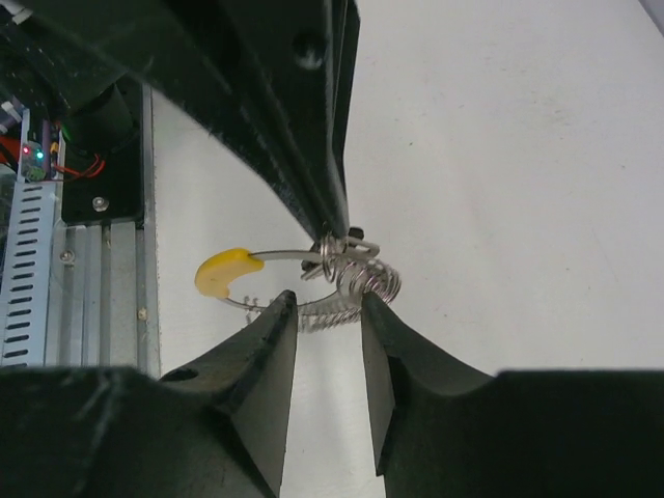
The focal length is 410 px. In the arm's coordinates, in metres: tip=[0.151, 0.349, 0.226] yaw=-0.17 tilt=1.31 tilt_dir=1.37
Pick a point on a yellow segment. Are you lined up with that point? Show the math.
Yellow segment: at (231, 264)
Where the gripper would land if lowered vertically: (324, 315)
Gap right in the picture: about -0.040 m
Gap up in the picture: about 0.019 m
Picture right, in the arm's axes = (cos(yaw), sin(yaw)) = (cos(-0.17), sin(-0.17)) = (0.986, -0.169)
Picture up, in the arm's axes = (-sin(yaw), cos(yaw)) = (0.169, 0.986)
Move = gap right * picture right + gap up * picture up = -0.040 * (0.986, -0.169) + 0.019 * (0.169, 0.986) = (-0.036, 0.025) m
Goal = tip + move = (0.151, 0.349) + (-0.036, 0.025) = (0.115, 0.374) m
Distance to move = sqrt((-0.036)^2 + 0.025^2) = 0.044 m
Lined up (within 0.02 m)? 0.044 >= 0.02, so no
